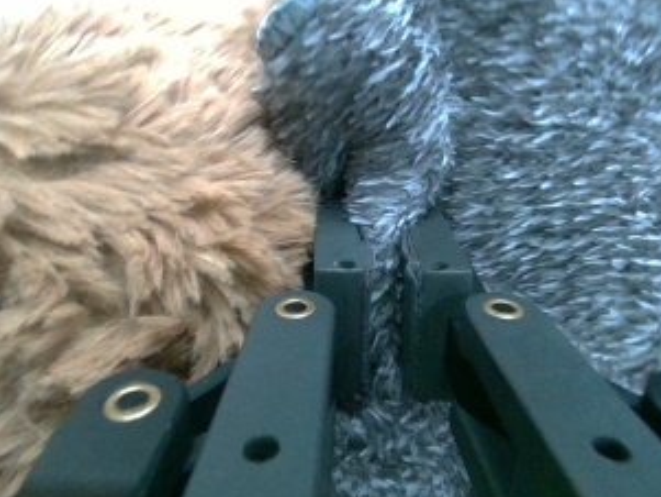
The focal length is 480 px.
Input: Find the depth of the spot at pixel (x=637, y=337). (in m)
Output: 0.105 m
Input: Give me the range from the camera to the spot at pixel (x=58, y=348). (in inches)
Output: 3.3 in
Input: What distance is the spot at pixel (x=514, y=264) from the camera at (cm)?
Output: 11.5 cm
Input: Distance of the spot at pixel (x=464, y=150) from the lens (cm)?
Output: 11.9 cm
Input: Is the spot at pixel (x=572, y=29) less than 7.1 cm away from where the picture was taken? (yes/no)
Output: no
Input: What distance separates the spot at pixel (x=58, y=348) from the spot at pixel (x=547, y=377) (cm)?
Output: 7.9 cm
